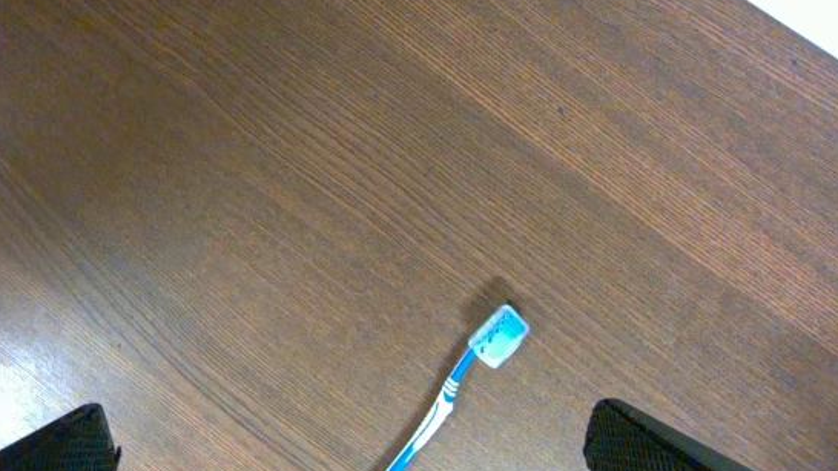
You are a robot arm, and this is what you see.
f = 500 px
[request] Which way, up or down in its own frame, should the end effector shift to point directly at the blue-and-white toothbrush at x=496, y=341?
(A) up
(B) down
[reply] B
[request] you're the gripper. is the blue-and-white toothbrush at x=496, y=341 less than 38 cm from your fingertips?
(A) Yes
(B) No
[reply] A
